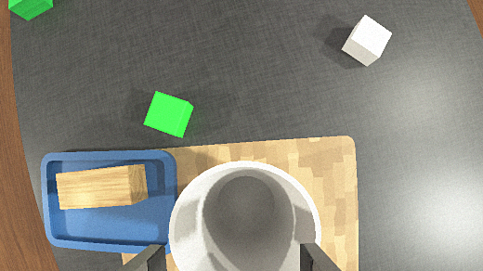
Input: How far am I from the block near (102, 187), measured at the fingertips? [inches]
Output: Approx. 5.4 inches
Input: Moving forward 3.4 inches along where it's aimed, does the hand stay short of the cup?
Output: Yes
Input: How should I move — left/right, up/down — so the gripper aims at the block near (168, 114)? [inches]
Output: Left 2.2 inches, up 3.5 inches
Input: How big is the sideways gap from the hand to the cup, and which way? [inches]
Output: Right 0.1 inches
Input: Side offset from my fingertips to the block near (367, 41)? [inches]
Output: Right 4.4 inches
